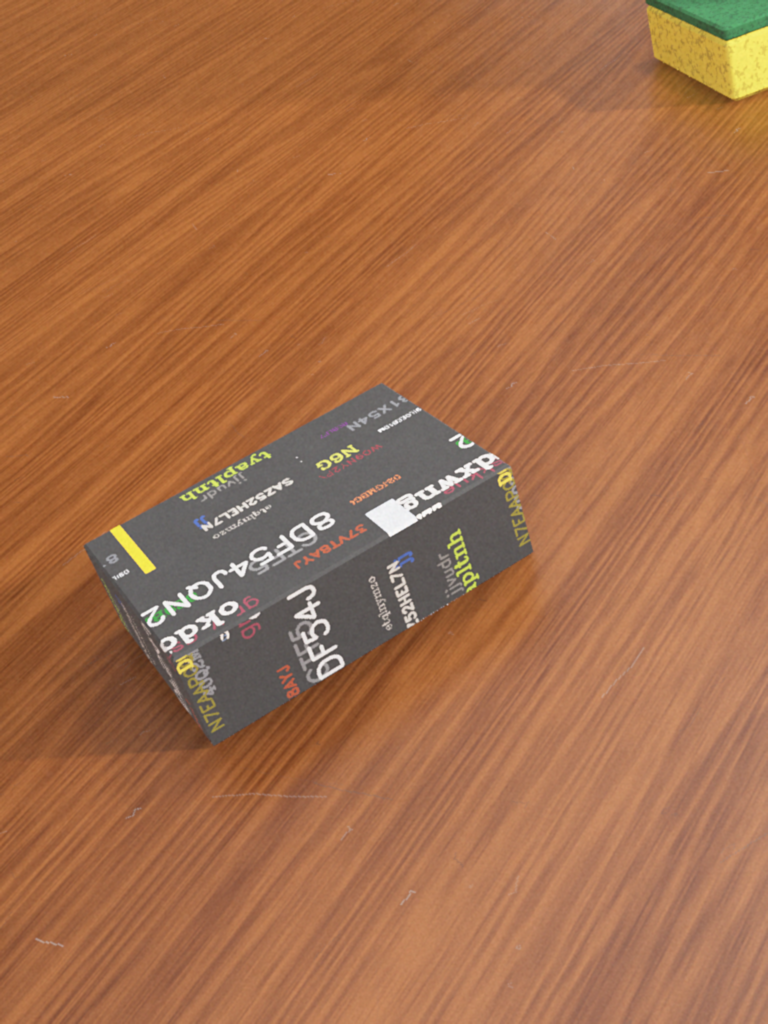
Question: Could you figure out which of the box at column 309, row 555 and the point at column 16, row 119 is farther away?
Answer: the point at column 16, row 119

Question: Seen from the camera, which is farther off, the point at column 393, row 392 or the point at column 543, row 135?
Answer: the point at column 543, row 135

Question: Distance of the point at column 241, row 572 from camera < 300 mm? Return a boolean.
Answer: false

